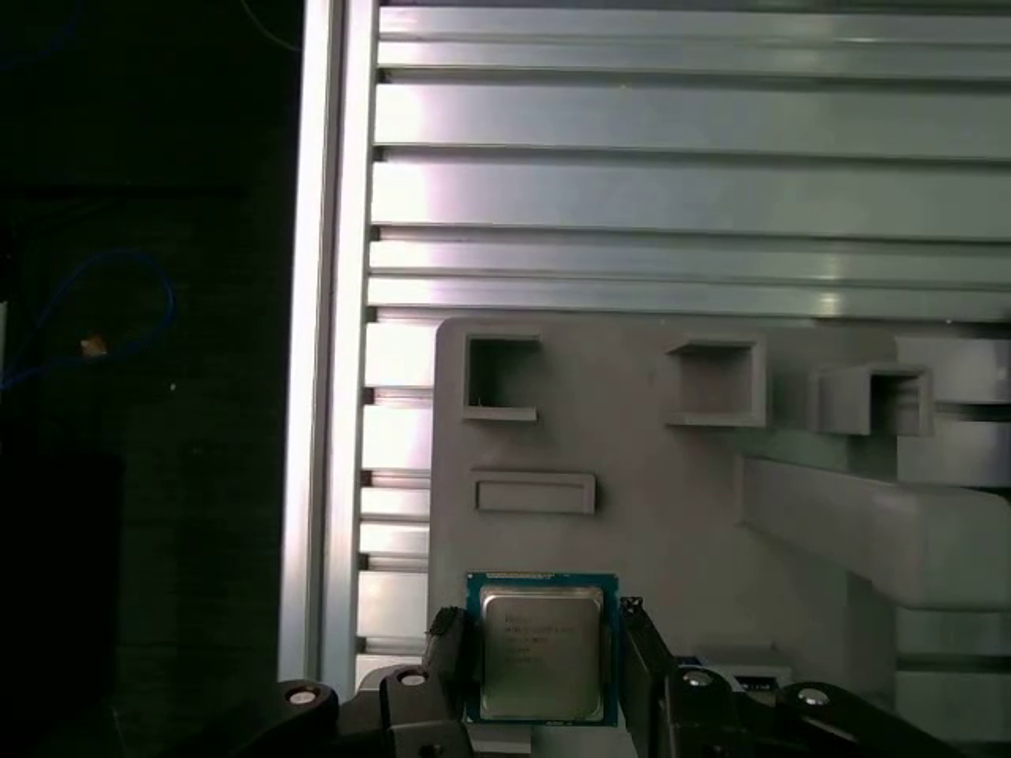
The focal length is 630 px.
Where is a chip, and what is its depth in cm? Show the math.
Pixel: (548, 654)
Endpoints: (540, 722), (542, 575)
Size in the image = sqrt((542 - 540)^2 + (722 - 575)^2) = 147 px
True size ≈ 3.3 cm
Depth = focal length * true size / size in the image = 630 * 3.3 / 147 = 14.1 cm
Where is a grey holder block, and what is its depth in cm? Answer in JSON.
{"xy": [875, 398], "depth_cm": 28.0}
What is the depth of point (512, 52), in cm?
30.9
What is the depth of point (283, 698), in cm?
9.7
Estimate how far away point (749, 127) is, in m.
0.30
